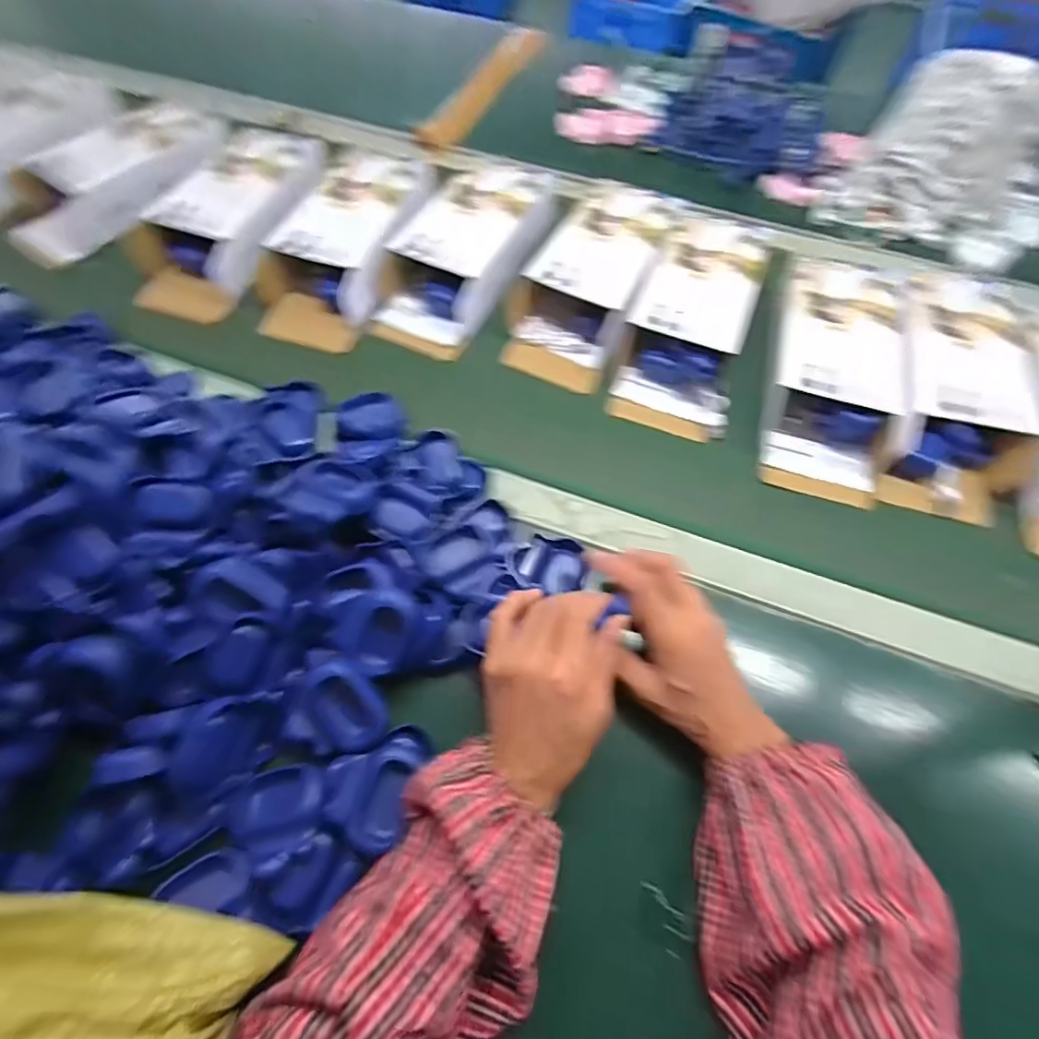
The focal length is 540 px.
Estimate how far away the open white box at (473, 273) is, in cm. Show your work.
Endpoints: (517, 166), (394, 344)
True size ≈ 22.5 cm
Size in the image = √((517 - 394)² + (344 - 166)²) = 216 px
Distance from the camera = focal length × true size / size in the image = 540 × 22.5 / 216 = 56.2 cm
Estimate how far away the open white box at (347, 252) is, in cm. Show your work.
Endpoints: (380, 153), (285, 343)
True size ≈ 21.7 cm
Size in the image = √((380 - 285)² + (343 - 153)²) = 212 px
Distance from the camera = focal length × true size / size in the image = 540 × 21.7 / 212 = 55.3 cm
